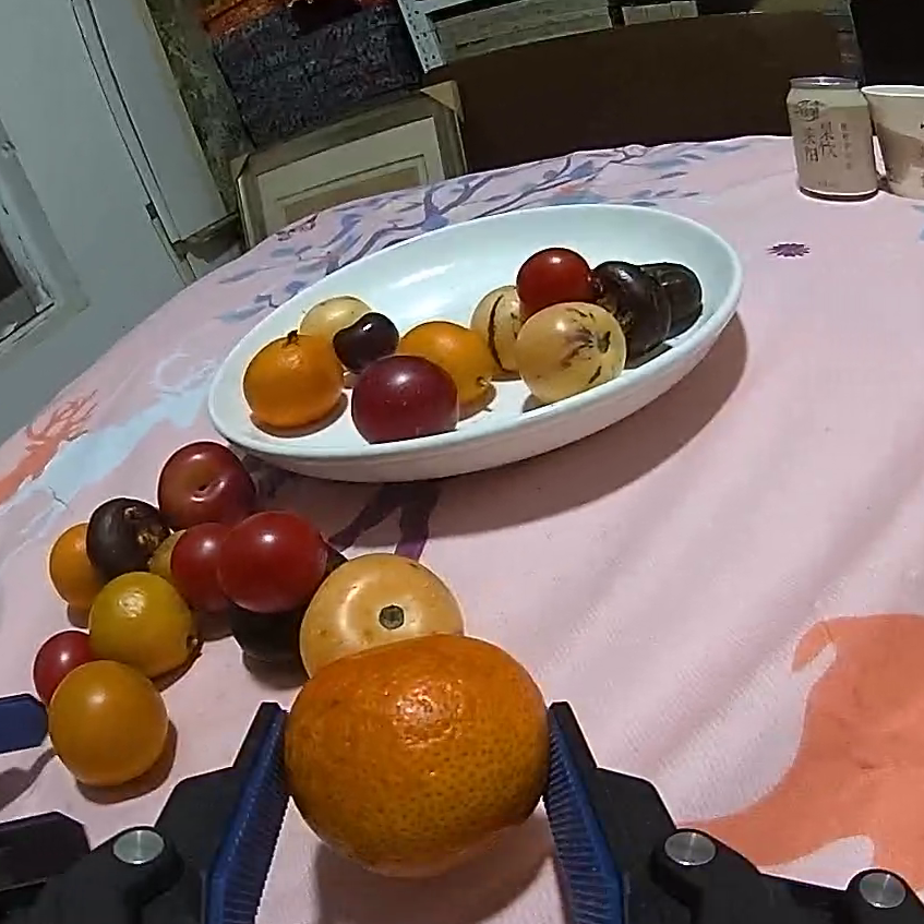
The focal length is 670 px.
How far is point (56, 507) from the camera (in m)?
0.356
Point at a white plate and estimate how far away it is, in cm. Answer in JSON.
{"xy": [428, 277], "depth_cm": 39.1}
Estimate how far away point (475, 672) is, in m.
0.110
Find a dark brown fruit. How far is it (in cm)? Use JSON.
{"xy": [126, 528], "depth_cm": 24.4}
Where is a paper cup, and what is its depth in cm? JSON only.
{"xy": [907, 115], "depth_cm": 30.3}
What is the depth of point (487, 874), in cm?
13.2
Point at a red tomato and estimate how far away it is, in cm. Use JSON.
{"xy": [271, 558], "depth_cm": 18.1}
